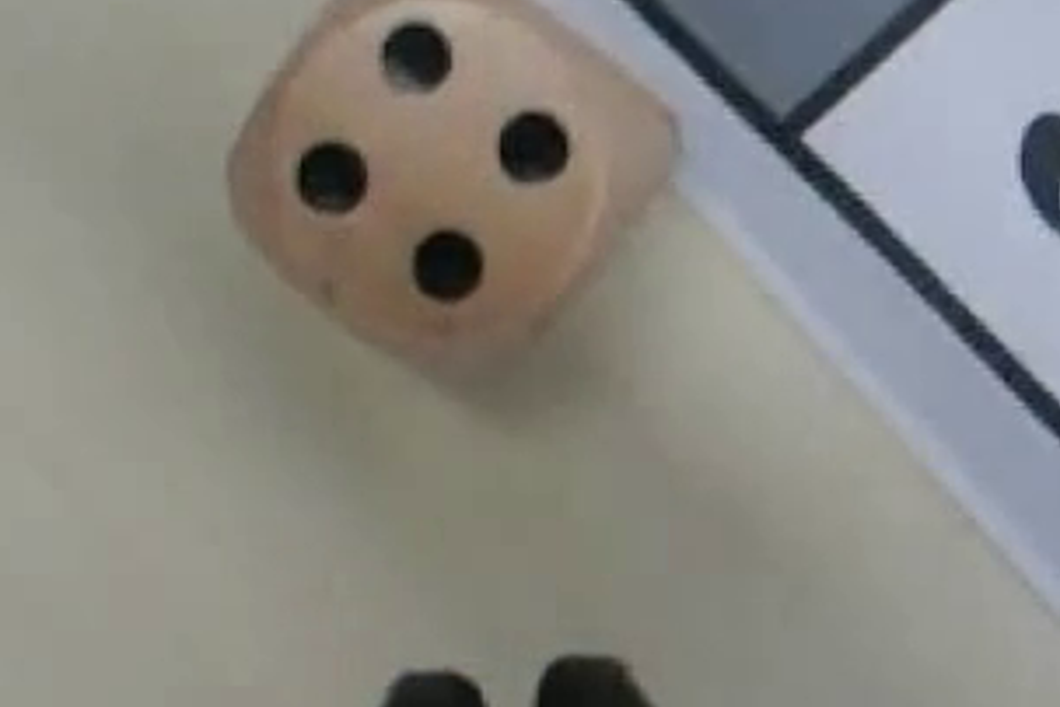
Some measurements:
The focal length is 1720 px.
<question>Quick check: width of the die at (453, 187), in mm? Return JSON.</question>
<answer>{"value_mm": 30}</answer>
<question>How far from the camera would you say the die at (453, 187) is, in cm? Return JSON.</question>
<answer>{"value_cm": 13.6}</answer>
